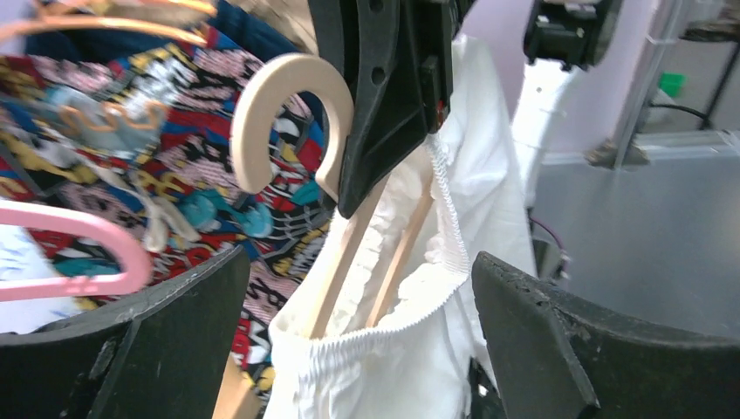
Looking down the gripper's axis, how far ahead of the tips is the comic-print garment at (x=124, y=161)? around 8.9 inches
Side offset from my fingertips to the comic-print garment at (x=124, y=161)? left: 10.3 inches
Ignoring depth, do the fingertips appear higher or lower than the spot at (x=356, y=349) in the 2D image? higher
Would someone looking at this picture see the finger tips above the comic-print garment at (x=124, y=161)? no
